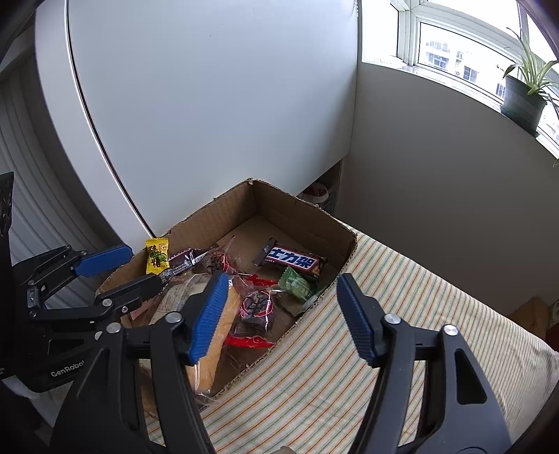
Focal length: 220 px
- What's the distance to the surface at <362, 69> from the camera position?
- Approximately 0.462m.
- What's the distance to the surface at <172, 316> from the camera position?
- Approximately 0.072m.
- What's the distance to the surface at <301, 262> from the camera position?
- Approximately 0.228m.
